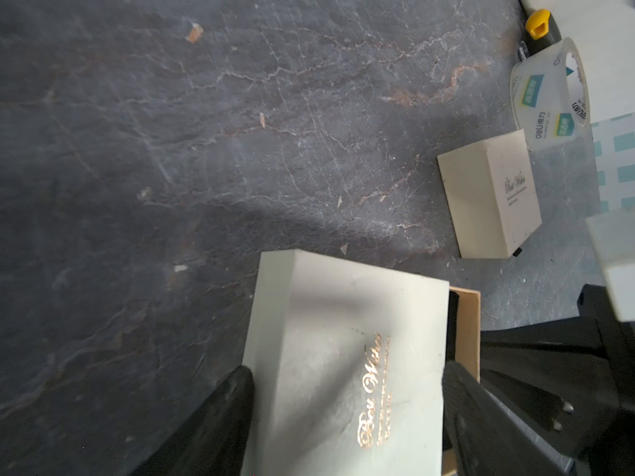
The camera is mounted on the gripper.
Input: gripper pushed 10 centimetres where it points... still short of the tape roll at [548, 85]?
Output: Yes
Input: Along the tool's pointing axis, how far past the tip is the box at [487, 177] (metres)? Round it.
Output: 0.11 metres
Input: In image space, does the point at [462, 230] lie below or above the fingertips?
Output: Above
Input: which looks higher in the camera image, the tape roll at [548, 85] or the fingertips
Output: The tape roll at [548, 85]
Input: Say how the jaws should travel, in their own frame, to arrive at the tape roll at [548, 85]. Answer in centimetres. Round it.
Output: Right 21 centimetres, then up 9 centimetres, then forward 25 centimetres
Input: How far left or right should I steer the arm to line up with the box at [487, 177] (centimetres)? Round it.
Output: Right 10 centimetres
